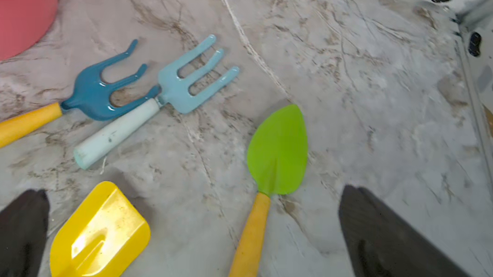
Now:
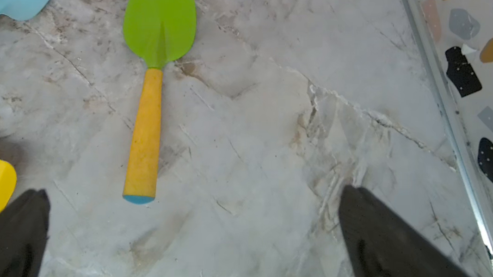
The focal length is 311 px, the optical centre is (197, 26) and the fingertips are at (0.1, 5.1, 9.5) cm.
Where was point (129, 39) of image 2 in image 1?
[250, 161]
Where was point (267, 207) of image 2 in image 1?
out of view
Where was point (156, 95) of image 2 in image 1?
[263, 220]
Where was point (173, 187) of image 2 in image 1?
out of view
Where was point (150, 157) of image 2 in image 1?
[252, 274]
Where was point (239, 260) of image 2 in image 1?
out of view
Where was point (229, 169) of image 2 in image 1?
out of view
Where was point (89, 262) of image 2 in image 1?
out of view
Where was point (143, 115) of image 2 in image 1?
[250, 233]
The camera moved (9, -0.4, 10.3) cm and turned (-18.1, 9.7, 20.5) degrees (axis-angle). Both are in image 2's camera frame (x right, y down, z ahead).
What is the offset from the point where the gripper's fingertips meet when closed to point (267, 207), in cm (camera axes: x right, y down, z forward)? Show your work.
Same point in image 1: out of view, so can't triangulate
Depth ≈ 28.4 cm
Right of the camera ≈ 6.4 cm
Down from the camera ≈ 15.4 cm
Offset = (right, down, depth) - fingertips = (6.4, 15.4, 28.4) - (0.1, 5.1, 9.5) = (6.3, 10.3, 18.9) cm
Is that point where the fingertips would close? no
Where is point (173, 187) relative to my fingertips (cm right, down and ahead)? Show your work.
Same point in image 1: out of view, so can't triangulate
Depth ≈ 27.7 cm
Right of the camera ≈ -2.1 cm
Down from the camera ≈ 13.3 cm
Offset = (right, down, depth) - fingertips = (-2.1, 13.3, 27.7) - (0.1, 5.1, 9.5) = (-2.2, 8.2, 18.2) cm
Is that point where the fingertips would close? no
